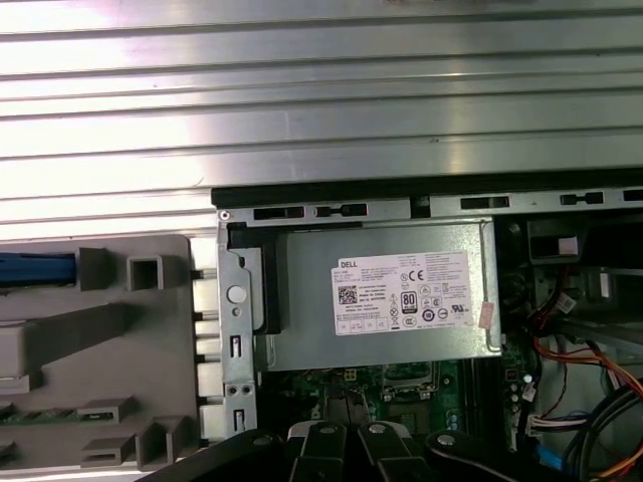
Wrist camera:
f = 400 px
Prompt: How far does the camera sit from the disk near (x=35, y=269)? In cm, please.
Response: 28.6 centimeters

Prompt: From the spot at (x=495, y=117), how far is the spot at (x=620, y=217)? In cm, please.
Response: 16.1 centimeters

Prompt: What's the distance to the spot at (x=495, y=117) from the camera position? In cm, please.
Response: 38.7 centimeters

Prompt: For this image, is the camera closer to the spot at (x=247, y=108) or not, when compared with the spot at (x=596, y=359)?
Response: nope

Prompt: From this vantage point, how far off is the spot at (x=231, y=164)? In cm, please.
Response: 38.0 centimeters

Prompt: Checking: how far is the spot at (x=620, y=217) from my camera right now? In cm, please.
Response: 27.0 centimeters

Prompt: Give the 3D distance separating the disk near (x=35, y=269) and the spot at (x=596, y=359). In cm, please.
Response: 43.6 centimeters

